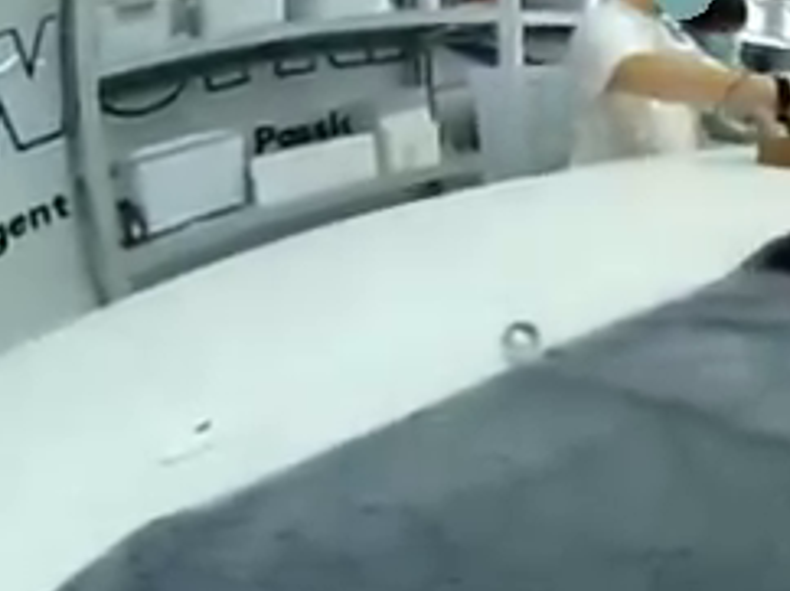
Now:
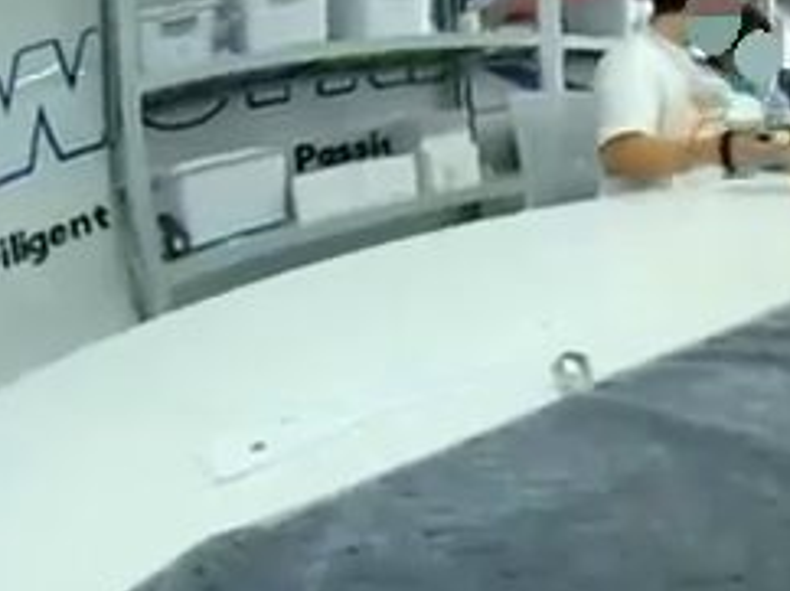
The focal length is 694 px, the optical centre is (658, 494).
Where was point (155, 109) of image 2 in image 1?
[113, 95]
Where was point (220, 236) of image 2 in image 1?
[179, 221]
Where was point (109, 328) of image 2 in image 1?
[68, 315]
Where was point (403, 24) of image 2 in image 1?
[361, 3]
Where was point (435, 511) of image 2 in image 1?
[377, 487]
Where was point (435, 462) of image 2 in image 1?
[379, 437]
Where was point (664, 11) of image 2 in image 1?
out of view
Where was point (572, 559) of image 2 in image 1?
[516, 534]
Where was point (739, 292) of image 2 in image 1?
[697, 260]
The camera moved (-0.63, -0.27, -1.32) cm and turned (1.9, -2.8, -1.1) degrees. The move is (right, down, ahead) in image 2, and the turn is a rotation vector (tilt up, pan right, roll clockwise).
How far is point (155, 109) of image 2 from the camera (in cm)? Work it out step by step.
Match in image 1: (113, 95)
Lens distortion: too large to triangulate
Depth by eye: about 163.8 cm
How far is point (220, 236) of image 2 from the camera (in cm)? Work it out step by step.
Match in image 1: (179, 221)
Lens distortion: too large to triangulate
Depth by eye: about 174.6 cm
